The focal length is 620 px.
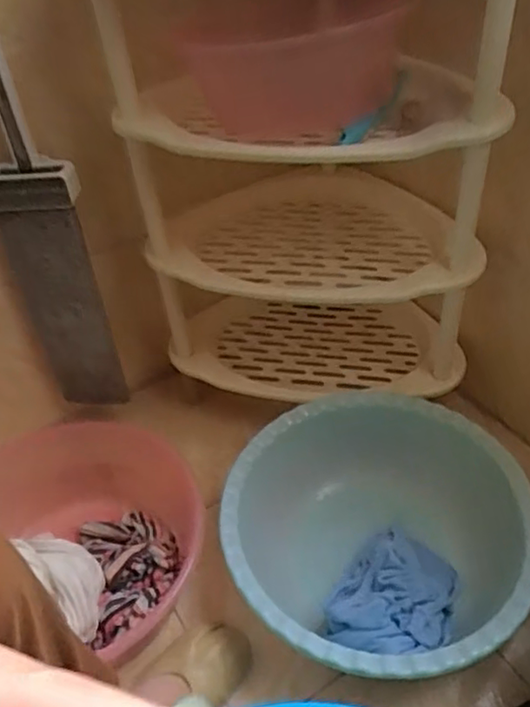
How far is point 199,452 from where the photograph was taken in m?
1.038

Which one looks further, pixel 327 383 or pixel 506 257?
pixel 327 383

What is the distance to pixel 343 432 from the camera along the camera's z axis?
2.897 feet

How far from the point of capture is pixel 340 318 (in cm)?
109.4

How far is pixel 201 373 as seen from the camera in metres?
0.994

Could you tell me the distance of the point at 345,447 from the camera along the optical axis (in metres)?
0.883

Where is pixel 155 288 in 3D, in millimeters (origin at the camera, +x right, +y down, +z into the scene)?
(-162, -96, 920)

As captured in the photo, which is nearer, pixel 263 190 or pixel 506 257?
pixel 506 257

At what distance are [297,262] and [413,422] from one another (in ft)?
0.938

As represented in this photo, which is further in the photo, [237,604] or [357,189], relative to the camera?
[357,189]

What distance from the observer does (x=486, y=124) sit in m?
0.655

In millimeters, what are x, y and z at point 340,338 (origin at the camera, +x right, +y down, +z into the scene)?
(131, -27, 1075)

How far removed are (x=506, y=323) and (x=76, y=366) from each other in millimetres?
667

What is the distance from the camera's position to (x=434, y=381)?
3.090 feet

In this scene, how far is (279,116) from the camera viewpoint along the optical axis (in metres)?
0.850

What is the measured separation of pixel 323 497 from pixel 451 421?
210mm

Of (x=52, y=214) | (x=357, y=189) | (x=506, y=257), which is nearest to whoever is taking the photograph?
(x=52, y=214)

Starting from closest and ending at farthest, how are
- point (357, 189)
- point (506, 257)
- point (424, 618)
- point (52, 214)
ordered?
point (424, 618), point (52, 214), point (506, 257), point (357, 189)

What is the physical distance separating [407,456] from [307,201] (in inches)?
17.28

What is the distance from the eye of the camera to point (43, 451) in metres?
0.913

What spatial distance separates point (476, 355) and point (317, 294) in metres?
0.322

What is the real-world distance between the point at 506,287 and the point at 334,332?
29.8 centimetres

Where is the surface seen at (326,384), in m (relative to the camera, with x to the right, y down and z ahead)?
(0.100, 0.050, 1.000)
